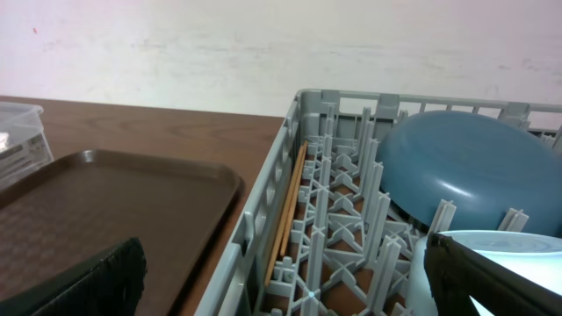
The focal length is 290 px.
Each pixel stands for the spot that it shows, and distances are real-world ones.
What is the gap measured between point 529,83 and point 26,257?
0.770 metres

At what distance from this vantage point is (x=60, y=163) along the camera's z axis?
0.438 metres

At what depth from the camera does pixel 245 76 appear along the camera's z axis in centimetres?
59.3

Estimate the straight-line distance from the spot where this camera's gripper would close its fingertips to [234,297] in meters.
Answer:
0.118

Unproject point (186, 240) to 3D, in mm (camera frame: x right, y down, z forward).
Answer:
(-103, 94, 321)

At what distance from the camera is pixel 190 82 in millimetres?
625

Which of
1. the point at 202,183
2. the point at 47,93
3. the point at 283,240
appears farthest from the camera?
the point at 47,93

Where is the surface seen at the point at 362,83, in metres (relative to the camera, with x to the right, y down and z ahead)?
(0.163, -0.142, 0.551)

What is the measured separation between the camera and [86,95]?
0.698 metres

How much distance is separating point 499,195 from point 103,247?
398mm

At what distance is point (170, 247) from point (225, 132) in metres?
0.288

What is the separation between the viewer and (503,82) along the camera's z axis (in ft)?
1.647

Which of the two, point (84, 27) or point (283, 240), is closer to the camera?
point (283, 240)

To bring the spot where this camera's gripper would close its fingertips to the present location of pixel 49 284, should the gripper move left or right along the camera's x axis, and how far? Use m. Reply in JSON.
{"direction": "left", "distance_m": 0.053}

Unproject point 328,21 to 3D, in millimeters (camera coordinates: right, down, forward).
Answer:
(91, -244, 512)

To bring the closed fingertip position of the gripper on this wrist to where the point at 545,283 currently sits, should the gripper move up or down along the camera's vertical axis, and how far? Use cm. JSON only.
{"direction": "down", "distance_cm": 3.1}

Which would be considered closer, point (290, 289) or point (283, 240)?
point (290, 289)

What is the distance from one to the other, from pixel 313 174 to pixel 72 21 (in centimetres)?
62.8

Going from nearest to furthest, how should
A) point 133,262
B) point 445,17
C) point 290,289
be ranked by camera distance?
point 133,262 → point 290,289 → point 445,17

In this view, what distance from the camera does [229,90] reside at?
0.615 meters

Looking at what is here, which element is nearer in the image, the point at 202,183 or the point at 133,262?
the point at 133,262

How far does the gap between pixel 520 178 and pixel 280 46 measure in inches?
16.96

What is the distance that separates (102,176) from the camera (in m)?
0.426

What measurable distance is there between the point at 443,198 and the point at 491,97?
377 millimetres

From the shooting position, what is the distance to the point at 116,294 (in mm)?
84

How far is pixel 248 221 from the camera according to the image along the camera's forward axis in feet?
0.709

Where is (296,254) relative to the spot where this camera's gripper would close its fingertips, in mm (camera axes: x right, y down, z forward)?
(19, 67, 200)
